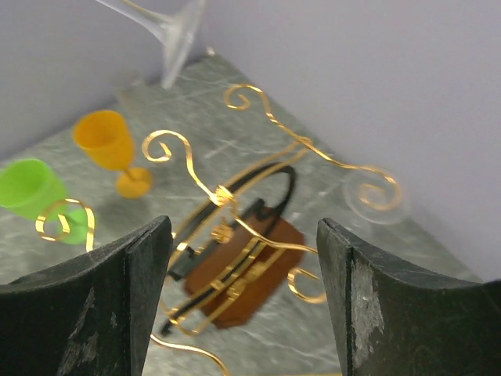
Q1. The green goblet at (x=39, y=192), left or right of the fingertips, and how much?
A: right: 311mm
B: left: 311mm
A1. B

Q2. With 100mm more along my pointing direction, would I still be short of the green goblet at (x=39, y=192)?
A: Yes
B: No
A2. A

